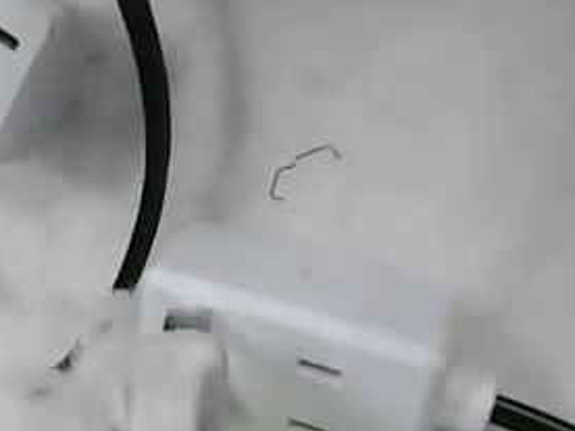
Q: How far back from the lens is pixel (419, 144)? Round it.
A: about 16 cm
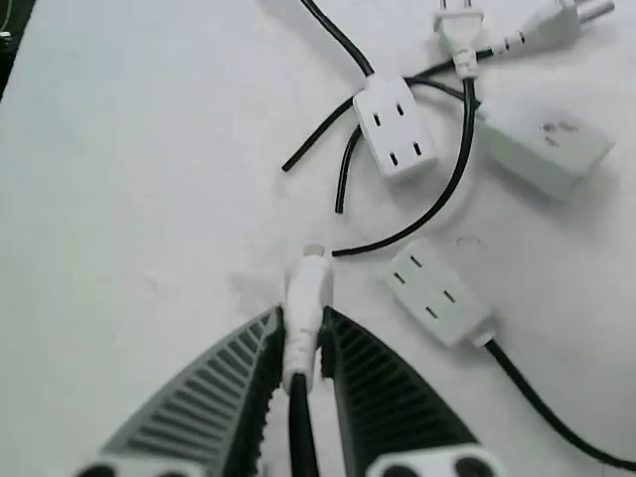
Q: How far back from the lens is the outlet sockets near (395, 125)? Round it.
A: about 22 cm
